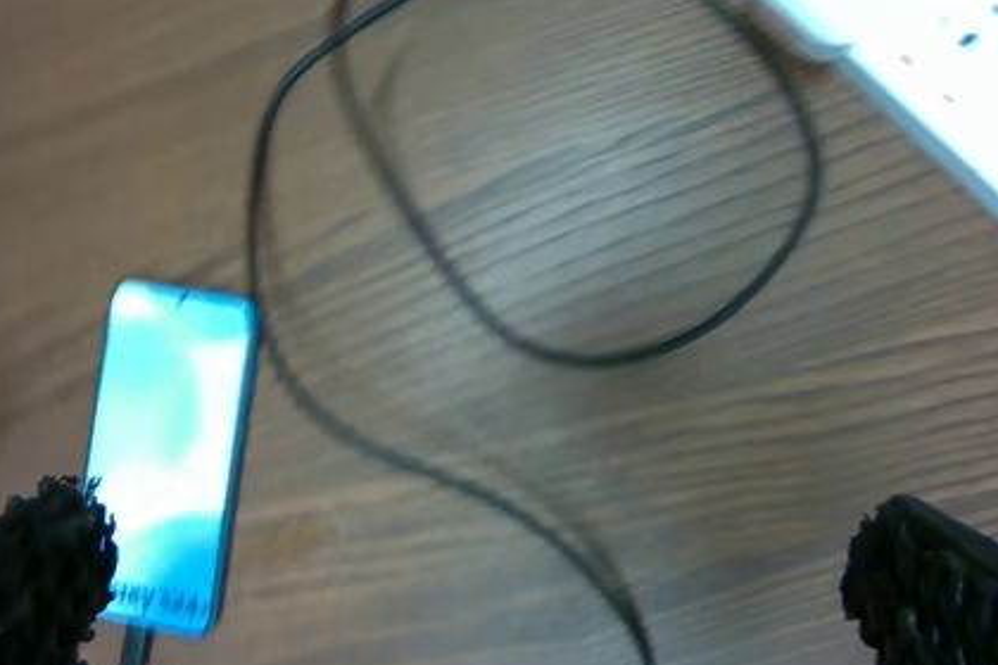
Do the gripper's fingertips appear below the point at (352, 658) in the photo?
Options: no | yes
no
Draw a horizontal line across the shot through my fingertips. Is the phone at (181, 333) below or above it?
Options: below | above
above
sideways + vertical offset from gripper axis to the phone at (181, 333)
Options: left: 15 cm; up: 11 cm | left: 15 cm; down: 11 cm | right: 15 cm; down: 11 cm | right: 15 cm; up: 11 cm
left: 15 cm; down: 11 cm
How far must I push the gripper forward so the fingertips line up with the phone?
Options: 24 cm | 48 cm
24 cm
